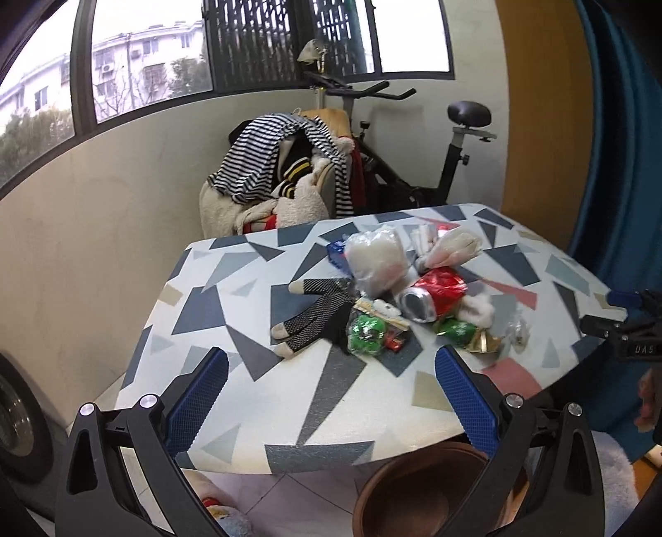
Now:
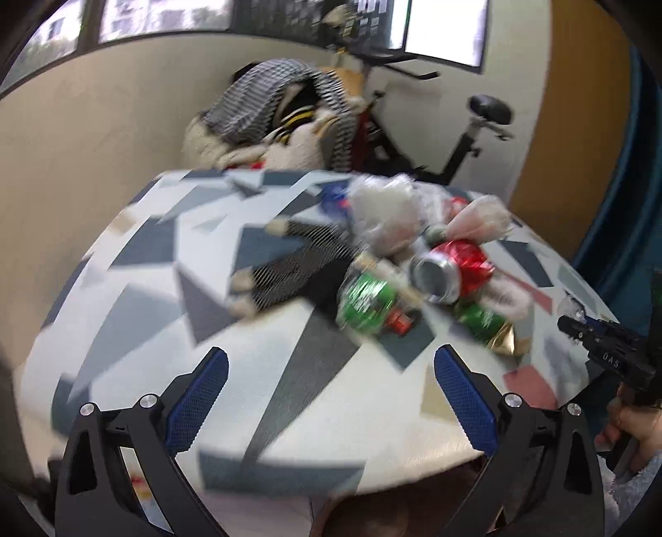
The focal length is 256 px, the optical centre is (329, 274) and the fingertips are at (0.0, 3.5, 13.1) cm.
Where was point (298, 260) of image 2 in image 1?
[316, 311]
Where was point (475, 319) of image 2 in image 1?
[452, 331]
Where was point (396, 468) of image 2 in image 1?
[397, 444]
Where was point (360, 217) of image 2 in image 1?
[356, 270]
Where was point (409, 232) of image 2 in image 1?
[397, 271]
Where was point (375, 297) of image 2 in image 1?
[370, 330]
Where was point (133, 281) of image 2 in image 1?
[195, 344]
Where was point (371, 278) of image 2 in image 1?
[367, 317]
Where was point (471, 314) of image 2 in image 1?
[449, 328]
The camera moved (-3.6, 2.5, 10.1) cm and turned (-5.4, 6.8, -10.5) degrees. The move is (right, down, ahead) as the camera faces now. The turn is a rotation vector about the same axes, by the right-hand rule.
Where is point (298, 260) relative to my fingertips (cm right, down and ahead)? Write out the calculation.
Match in image 1: (316, 311)
Lens distortion: small
Corrected for the turn = (316, 311) rotated by (5.4, -6.8, 10.5) degrees = (281, 281)
Parallax in y = 281 − 260 = 21 px
Pixels from centre = 281 − 274 = 7 px
Depth = (focal length × move down − pixels from centre × move ahead) / parallax = (256 × 2.5 − 7 × 10.1) / 21 = (640 − 70.7) / 21 = 569.3 / 21 = 27.1 cm
Right of the camera = (x − centre x) × depth / focal length = (298 − 329) × 27.1 / 256 = -3.3 cm
Down from the camera = (y − centre y) × depth / focal length = (260 − 274) × 27.1 / 256 = -1.5 cm
From the fingertips = (right, down, depth) − fingertips = (-3.3, -1.5, 27.1) − (0.0, 3.5, 13.1) = (-3.3, -5.0, 14.0) cm
Between the fingers? no
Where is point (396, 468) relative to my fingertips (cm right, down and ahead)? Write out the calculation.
Match in image 1: (397, 444)
Lens distortion: too large to triangulate
Estimated depth ≈ 14.2 cm
Right of the camera ≈ 4.9 cm
Down from the camera ≈ 14.2 cm
From the fingertips = (right, down, depth) − fingertips = (4.9, 14.2, 14.2) − (0.0, 3.5, 13.1) = (4.9, 10.7, 1.1) cm
Between the fingers? no
